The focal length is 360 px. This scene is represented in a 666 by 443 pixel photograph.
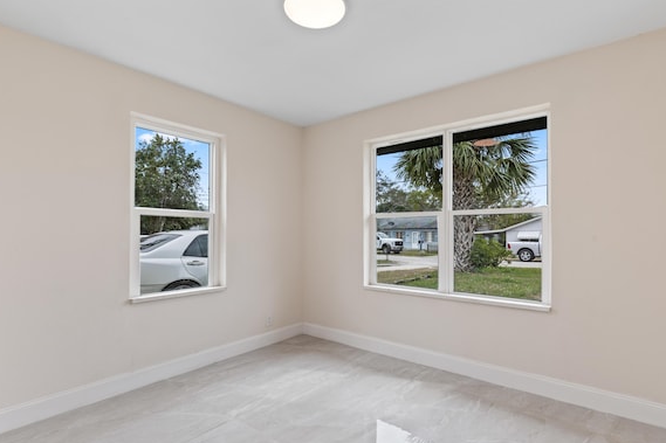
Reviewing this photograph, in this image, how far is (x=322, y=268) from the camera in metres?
4.33

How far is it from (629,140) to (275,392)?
3.19 m

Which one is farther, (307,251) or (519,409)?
(307,251)

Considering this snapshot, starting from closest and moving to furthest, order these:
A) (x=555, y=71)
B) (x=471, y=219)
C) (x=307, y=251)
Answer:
(x=555, y=71), (x=471, y=219), (x=307, y=251)

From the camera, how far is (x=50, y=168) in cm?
255

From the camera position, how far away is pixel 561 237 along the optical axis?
106 inches

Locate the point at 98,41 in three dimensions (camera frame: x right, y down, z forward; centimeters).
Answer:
(-165, -127, 257)

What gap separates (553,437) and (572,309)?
3.07ft

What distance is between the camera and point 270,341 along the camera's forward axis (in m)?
4.05

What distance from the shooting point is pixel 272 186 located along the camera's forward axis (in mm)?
4161

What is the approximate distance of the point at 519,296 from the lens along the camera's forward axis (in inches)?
118

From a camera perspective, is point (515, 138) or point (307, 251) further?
point (307, 251)

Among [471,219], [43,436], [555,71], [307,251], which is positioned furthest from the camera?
[307,251]

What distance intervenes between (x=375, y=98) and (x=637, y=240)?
8.08 feet

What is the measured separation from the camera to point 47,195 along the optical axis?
2.53m

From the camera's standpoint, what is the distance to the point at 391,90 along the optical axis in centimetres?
339

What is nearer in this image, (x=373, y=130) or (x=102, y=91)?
(x=102, y=91)

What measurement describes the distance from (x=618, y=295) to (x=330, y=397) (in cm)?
221

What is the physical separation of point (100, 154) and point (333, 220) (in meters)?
2.36

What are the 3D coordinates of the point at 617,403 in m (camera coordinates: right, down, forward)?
(1.98, 1.27, 2.40)

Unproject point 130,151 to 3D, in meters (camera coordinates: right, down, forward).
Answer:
(-1.68, -0.58, 2.99)

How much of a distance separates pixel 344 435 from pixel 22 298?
2316mm

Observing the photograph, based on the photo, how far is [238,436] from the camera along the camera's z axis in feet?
7.25
